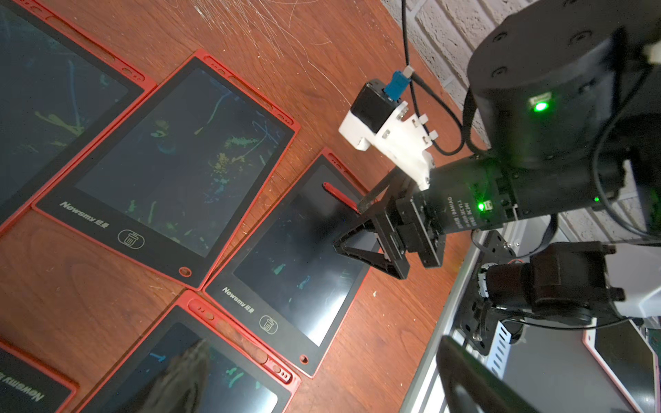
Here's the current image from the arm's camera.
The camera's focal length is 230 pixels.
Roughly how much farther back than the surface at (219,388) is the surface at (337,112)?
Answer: 5.2 in.
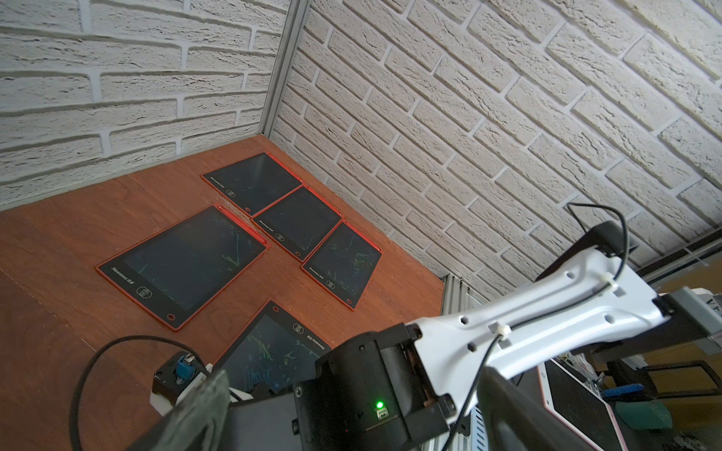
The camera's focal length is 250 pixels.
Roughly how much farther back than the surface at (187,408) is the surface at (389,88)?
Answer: 21.1 in.
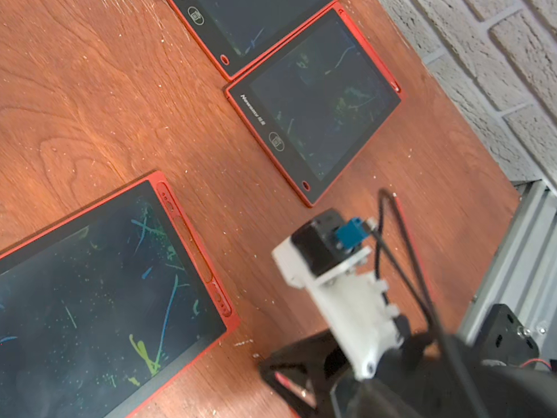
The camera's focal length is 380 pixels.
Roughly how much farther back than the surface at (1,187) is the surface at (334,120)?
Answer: 8.0 in.
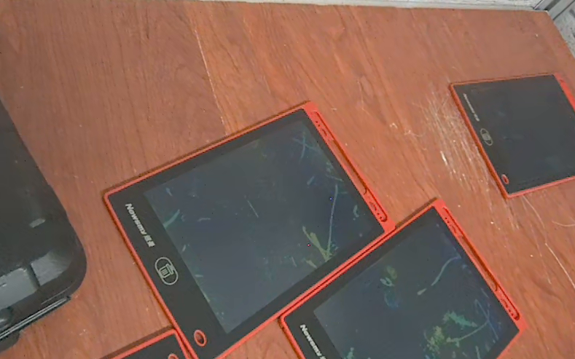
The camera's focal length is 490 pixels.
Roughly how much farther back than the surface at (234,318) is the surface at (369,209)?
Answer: 3.6 in.
